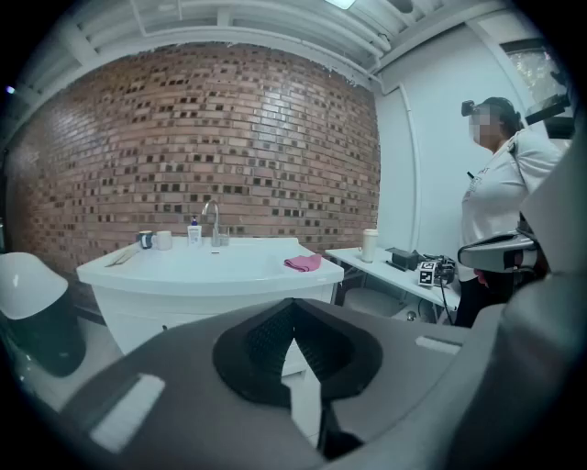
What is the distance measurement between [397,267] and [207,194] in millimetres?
1157

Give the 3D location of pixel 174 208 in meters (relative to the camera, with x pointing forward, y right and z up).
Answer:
(0.655, -0.699, 0.143)

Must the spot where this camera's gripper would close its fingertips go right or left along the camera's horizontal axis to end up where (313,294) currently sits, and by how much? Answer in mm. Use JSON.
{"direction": "right", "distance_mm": 65}

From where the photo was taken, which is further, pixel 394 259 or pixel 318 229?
pixel 318 229

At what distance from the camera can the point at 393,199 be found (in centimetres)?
110.9

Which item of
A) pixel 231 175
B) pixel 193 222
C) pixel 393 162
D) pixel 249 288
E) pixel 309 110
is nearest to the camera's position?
pixel 249 288

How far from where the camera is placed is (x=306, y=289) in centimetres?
49.2

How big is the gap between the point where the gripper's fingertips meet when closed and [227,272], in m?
0.420

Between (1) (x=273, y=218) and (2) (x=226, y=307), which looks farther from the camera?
(1) (x=273, y=218)

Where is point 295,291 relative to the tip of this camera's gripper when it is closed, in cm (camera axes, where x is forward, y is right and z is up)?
(36.5, -0.3, -15.6)

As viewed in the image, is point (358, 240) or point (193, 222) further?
point (358, 240)

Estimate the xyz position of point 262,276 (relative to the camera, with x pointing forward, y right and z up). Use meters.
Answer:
(0.398, -0.095, -0.131)

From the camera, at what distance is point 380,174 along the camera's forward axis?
4.042 feet

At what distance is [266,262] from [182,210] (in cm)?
60.1

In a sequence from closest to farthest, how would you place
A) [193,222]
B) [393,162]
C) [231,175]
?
[193,222]
[231,175]
[393,162]

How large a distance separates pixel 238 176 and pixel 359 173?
1.015 metres

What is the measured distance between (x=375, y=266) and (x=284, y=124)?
3.528ft

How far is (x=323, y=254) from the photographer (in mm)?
1091

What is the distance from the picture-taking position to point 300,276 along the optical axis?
0.436 metres

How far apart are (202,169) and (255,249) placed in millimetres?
570

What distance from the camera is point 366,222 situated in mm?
1234

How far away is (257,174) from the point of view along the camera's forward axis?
2.658 ft

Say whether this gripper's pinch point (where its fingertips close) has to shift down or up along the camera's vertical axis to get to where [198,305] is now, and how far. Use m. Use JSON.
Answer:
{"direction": "down", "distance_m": 0.177}

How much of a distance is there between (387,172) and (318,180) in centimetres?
78.7

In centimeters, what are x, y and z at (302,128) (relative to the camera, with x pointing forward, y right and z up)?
(86.2, 5.6, 76.4)

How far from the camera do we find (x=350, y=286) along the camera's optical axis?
1.139 meters

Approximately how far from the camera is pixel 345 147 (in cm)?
102.4
